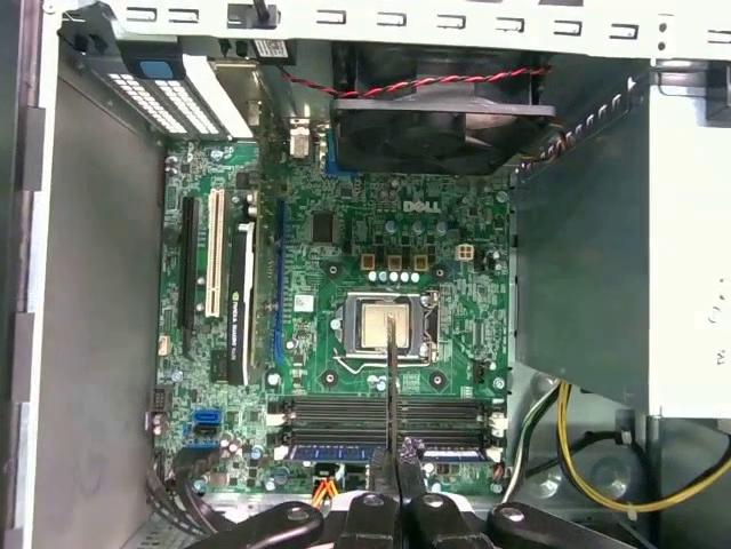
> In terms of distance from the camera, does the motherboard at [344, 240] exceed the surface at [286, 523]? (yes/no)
yes
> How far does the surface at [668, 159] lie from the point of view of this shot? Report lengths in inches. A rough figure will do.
7 in
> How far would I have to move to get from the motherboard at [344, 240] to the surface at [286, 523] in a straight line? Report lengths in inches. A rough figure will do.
9 in
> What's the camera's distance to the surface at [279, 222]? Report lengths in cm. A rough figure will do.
30 cm
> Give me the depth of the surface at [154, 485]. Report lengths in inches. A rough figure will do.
11 in
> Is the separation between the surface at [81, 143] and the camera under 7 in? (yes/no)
no
